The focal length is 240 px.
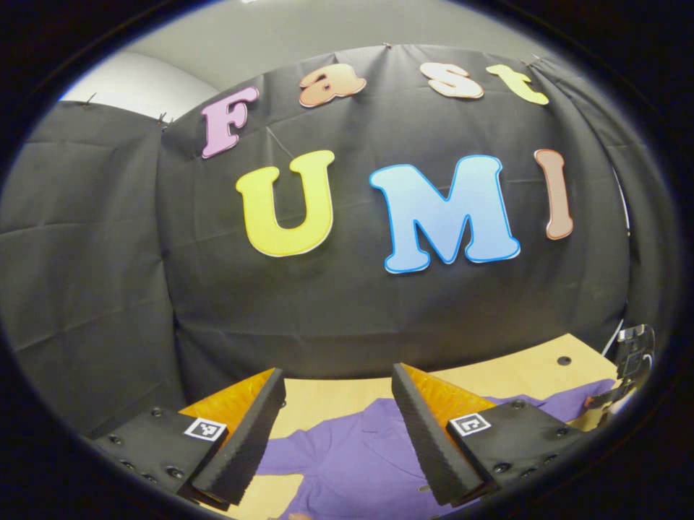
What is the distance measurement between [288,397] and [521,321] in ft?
2.613

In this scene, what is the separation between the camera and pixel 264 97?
2.265 feet

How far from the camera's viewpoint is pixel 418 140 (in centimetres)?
57.7

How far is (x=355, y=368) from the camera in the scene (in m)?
0.679

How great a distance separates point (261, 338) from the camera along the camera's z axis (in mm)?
728

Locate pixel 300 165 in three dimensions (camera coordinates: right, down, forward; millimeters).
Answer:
(-144, -343, 671)

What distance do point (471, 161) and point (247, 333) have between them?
974mm

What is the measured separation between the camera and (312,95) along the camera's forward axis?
65.4 cm

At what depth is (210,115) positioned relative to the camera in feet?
2.487

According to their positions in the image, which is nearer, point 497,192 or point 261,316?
point 497,192

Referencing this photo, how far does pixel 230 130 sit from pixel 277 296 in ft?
2.569

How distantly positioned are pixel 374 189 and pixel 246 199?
0.429 m

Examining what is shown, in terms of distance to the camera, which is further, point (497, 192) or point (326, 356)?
point (326, 356)

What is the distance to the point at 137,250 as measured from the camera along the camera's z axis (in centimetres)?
73.0

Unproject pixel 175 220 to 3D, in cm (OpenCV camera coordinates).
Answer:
(-75.0, -20.6, 80.1)

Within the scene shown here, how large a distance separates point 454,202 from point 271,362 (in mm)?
842

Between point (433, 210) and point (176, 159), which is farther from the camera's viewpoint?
point (176, 159)

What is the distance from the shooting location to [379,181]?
609 mm

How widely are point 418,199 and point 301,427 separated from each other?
76.0cm

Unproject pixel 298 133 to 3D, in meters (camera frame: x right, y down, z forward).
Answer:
(-0.158, -0.500, 0.677)

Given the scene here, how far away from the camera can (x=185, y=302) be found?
795 millimetres
